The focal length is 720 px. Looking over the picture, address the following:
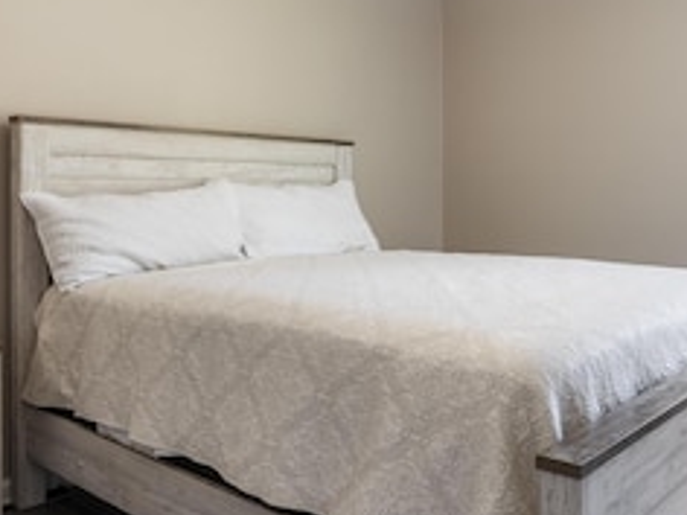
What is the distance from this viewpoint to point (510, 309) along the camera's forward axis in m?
1.78

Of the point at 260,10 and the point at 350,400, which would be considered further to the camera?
the point at 260,10

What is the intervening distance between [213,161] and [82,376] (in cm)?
119

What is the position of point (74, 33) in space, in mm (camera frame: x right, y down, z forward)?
(-1051, -918, 2960)

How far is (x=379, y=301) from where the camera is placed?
1.93 m

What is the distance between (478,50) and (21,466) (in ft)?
10.5

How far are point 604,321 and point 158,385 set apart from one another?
4.14 ft

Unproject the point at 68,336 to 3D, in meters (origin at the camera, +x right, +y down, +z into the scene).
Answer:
(-0.89, 0.24, 2.59)

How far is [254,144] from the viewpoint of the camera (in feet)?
11.4

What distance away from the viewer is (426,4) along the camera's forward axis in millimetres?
4414

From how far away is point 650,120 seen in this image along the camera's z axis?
355cm

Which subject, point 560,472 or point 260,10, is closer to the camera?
point 560,472

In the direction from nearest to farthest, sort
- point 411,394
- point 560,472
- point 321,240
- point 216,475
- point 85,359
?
point 560,472, point 411,394, point 216,475, point 85,359, point 321,240

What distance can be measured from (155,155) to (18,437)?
1.17 meters

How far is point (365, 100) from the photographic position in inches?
162

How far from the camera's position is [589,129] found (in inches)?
150

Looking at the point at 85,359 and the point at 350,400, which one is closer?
the point at 350,400

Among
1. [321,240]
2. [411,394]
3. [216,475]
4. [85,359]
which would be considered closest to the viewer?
[411,394]

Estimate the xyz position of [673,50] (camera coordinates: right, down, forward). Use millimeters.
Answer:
(1714, -1071, 3419)

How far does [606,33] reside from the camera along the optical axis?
12.1 feet

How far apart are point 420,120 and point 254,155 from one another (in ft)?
4.57

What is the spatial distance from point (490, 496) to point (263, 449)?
0.68 metres

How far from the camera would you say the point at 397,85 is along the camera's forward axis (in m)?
4.30
